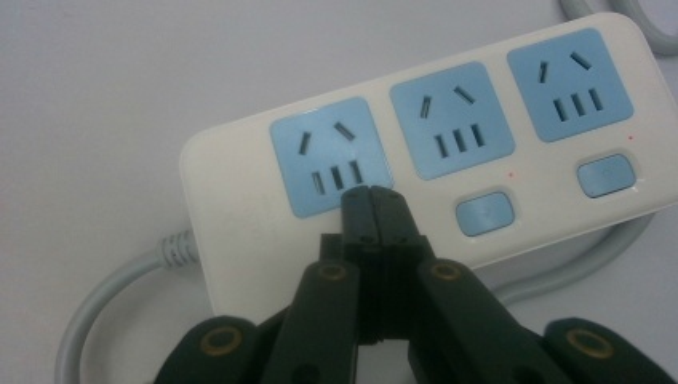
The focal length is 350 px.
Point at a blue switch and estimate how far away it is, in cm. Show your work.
Pixel: (606, 175)
Endpoints: (580, 184), (630, 168)
Apparent span = sqrt((630 - 580)**2 + (184 - 168)**2) = 52 px
True span ~ 1.7 cm
Distance = focal length * true span / apparent span = 350 * 1.7 / 52 = 11.4 cm
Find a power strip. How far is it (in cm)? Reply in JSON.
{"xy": [517, 133], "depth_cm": 11.3}
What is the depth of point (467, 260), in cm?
10.9
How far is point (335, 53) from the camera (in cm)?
15.2
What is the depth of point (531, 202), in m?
0.110
